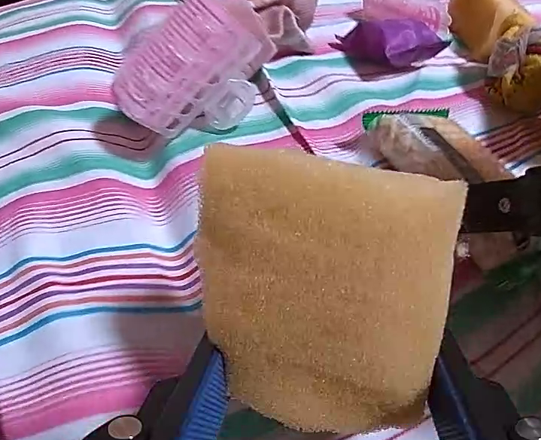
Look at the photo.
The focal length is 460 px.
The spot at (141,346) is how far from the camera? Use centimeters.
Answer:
15.7 centimeters
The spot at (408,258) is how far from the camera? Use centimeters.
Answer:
9.1 centimeters
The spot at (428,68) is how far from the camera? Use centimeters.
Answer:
29.5 centimeters
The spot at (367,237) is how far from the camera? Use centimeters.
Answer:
9.3 centimeters
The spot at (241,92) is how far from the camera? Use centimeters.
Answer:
22.0 centimeters
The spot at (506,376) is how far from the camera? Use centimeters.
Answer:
15.1 centimeters
